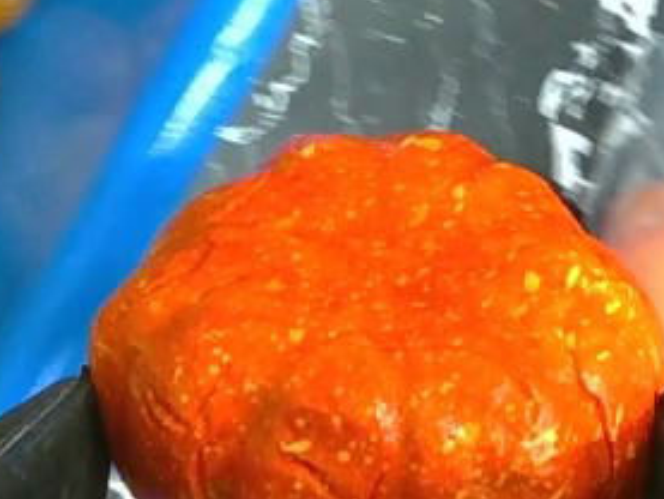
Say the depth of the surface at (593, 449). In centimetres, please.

12

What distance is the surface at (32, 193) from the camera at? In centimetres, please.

23

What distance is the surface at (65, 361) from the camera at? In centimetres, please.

21

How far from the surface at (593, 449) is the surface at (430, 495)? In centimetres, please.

2

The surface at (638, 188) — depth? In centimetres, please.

43

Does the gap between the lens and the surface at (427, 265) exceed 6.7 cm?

Yes.

